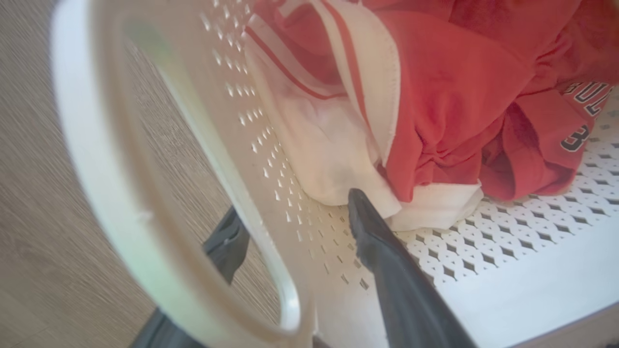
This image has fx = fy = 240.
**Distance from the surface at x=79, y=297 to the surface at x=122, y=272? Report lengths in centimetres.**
6.7cm

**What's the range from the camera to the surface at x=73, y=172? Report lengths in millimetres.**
206mm

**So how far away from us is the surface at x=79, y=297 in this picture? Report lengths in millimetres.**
247mm

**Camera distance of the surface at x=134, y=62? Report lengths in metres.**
0.188m

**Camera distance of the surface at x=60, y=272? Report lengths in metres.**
0.236m

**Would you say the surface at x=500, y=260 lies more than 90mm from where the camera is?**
yes

